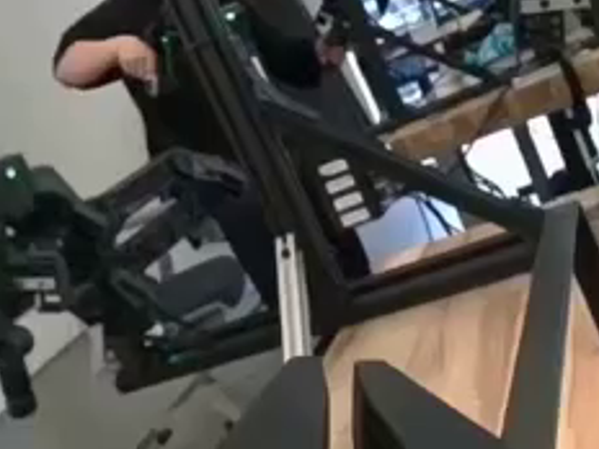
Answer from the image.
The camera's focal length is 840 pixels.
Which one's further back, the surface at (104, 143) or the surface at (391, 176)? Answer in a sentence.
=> The more distant is the surface at (104, 143).
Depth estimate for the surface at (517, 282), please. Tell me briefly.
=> About 74.3 centimetres from the camera.
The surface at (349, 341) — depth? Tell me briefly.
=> Approximately 78.7 centimetres.
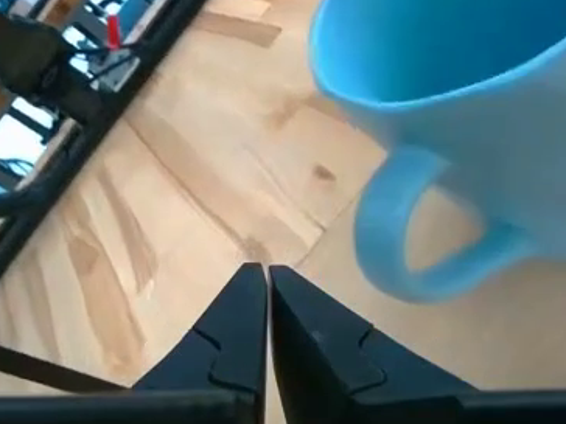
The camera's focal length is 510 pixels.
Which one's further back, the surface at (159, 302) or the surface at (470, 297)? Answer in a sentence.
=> The more distant is the surface at (159, 302).
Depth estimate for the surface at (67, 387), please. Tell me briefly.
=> About 21.2 centimetres from the camera.
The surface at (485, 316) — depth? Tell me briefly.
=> Approximately 18.2 centimetres.
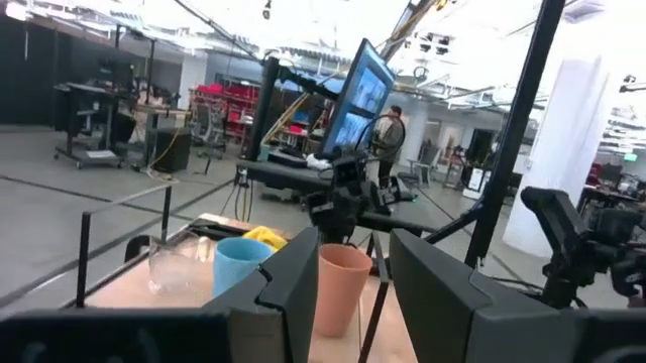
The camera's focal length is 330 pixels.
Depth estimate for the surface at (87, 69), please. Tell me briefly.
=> About 461.8 centimetres from the camera.
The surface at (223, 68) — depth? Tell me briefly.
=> Approximately 530.1 centimetres.
